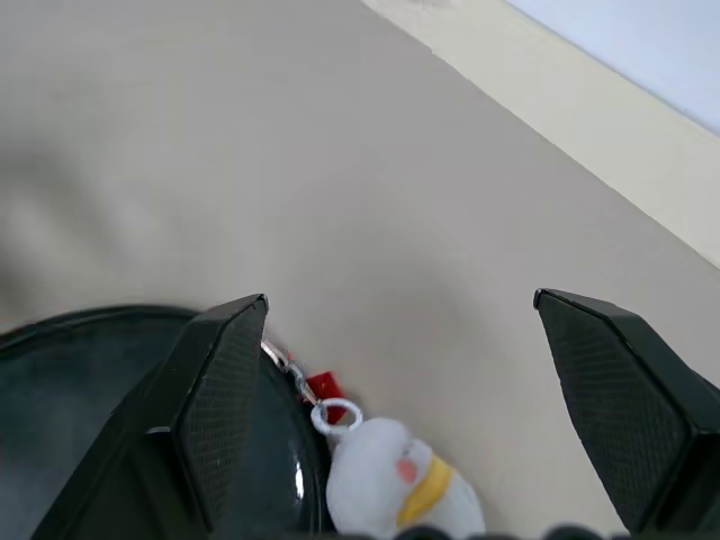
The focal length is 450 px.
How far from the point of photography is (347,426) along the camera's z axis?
7.67 inches

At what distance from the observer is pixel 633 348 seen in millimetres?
72

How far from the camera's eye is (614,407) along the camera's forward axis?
7.4 centimetres

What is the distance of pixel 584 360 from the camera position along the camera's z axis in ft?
0.28

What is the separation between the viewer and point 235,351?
3.25 inches

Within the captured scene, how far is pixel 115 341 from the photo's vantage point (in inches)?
8.27

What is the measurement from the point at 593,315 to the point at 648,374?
1.7 cm

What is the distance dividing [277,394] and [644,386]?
160mm

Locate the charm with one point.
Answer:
(388,486)

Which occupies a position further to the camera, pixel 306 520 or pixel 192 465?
pixel 306 520

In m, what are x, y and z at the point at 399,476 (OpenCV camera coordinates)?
(0.017, 0.080, 0.171)

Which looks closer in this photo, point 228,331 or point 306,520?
point 228,331

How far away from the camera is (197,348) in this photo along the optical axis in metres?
0.07

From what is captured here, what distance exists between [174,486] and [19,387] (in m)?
0.18

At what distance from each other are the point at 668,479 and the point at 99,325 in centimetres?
22.5

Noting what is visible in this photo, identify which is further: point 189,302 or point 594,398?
point 189,302

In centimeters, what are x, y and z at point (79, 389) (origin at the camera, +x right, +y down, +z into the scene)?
(-12.4, 5.4, 19.9)

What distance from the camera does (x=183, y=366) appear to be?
6.9 cm
